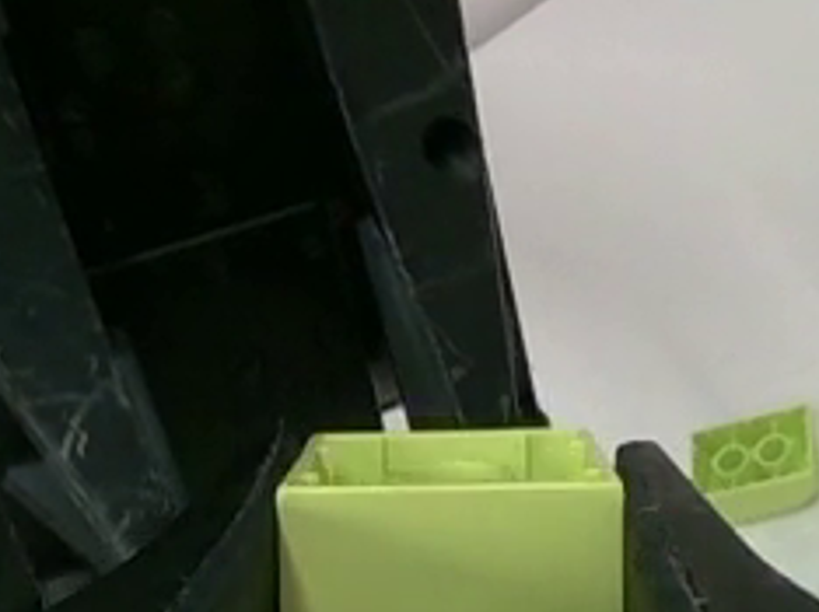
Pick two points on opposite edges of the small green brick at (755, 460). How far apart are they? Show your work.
True size ≈ 3.5 cm
Edges: (747, 422), (768, 514)
Apparent size = √((768 − 747)² + (514 − 422)²) = 94 px
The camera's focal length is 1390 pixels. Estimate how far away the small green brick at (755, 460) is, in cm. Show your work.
Depth = focal length × true size ÷ apparent size = 1390 × 3.5 ÷ 94 = 51.8 cm
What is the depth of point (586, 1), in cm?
79.3
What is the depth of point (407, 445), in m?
0.140
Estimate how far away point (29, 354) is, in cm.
17.3
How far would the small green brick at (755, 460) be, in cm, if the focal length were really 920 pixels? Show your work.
Depth = focal length × true size ÷ apparent size = 920 × 3.5 ÷ 94 = 34.3 cm
